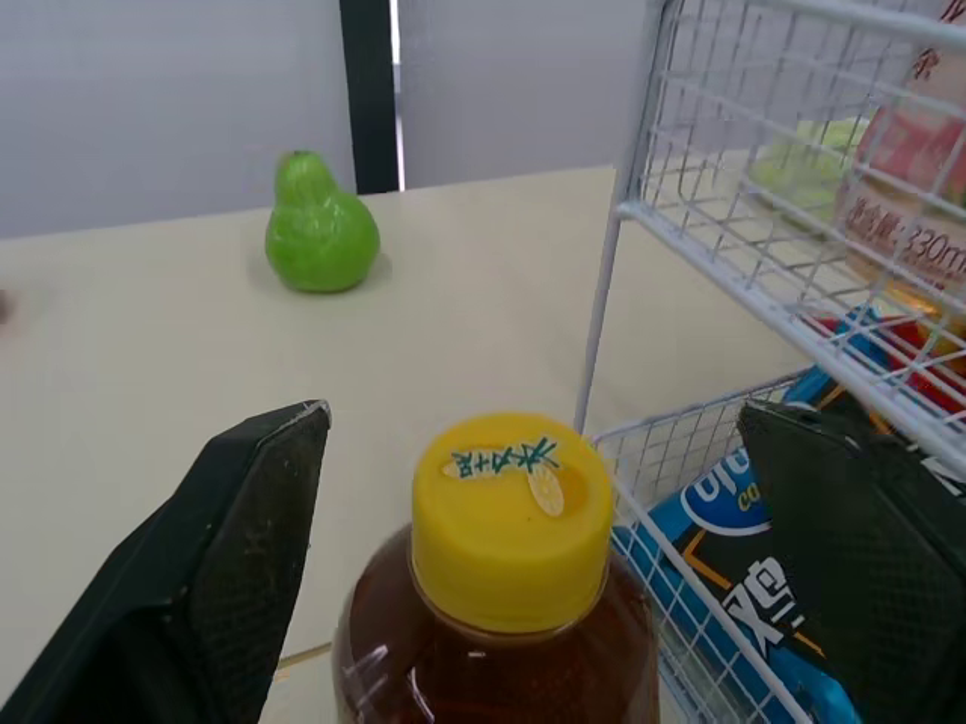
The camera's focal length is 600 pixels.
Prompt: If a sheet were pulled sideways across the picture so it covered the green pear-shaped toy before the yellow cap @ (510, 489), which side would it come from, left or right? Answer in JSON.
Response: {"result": "left"}

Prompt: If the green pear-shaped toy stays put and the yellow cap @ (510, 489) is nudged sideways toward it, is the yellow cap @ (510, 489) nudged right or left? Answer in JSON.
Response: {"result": "left"}

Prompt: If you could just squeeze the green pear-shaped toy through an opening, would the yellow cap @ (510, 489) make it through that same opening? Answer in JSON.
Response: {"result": "yes"}

